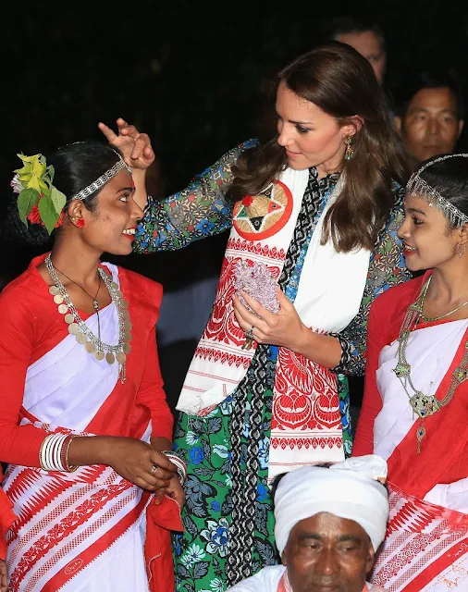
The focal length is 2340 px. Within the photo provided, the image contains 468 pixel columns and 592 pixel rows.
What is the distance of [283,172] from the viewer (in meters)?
8.15

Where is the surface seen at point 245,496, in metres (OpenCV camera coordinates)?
(0.04, 0.68, 7.93)

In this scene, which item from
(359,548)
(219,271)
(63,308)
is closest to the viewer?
(359,548)

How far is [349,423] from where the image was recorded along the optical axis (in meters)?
8.18

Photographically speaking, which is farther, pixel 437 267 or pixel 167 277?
pixel 167 277

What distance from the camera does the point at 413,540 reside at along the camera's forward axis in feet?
23.7

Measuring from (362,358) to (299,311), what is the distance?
0.31m

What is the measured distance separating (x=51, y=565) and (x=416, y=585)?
3.90 ft

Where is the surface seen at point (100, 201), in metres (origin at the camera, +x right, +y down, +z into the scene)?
(-0.44, -0.31, 7.77)

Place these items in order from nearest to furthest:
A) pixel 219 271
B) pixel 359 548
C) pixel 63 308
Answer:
pixel 359 548
pixel 63 308
pixel 219 271

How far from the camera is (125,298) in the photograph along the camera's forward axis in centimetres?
806

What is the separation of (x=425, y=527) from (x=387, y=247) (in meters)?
1.19

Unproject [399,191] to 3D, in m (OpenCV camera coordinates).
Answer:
(0.57, -0.36, 8.09)

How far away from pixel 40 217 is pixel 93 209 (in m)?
0.27

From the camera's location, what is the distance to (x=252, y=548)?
26.0 ft

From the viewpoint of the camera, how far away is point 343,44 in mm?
7937

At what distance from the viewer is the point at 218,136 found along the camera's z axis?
1736 cm

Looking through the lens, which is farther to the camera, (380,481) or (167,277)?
(167,277)

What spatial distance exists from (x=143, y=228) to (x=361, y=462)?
77.7 inches

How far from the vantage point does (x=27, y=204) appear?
294 inches

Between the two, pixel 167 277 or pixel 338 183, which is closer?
pixel 338 183

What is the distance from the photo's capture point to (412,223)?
7.48 m

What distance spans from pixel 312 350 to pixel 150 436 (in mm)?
693
